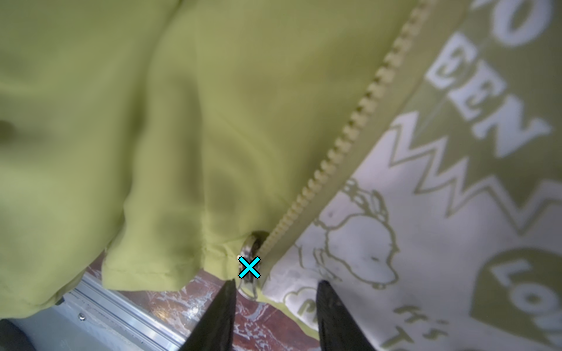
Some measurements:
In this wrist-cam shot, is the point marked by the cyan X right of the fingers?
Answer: No.
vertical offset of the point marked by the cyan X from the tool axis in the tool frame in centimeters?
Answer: 1.1 centimetres up in the tool frame.
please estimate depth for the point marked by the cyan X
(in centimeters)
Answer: It's about 9.2 centimetres away.
